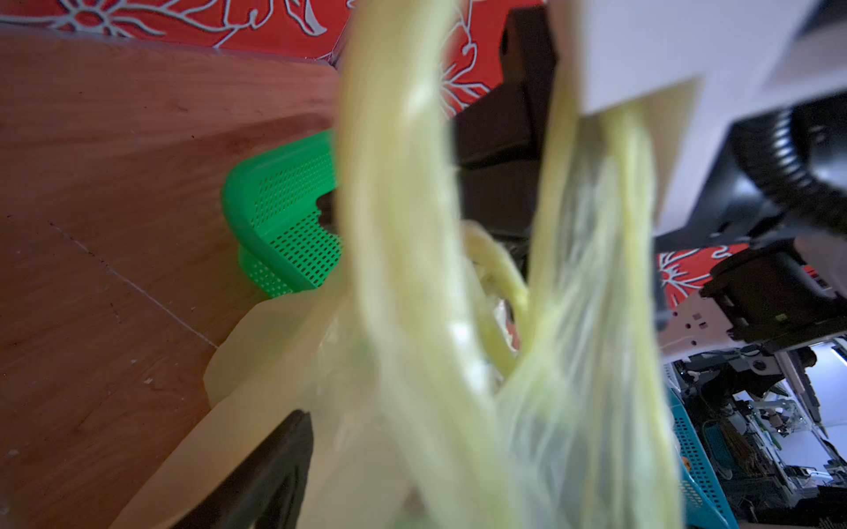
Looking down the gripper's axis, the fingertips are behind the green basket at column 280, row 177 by 26 cm.
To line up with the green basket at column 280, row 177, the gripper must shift left.
